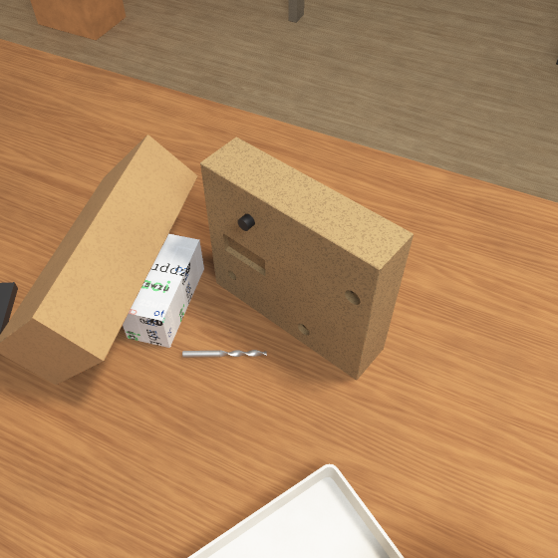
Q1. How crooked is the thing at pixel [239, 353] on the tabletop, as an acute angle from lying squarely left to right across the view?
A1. about 1 deg

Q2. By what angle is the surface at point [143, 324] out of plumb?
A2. about 0 deg

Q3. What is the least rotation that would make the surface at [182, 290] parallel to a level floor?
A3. about 89 deg

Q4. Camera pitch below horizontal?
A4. about 51 deg

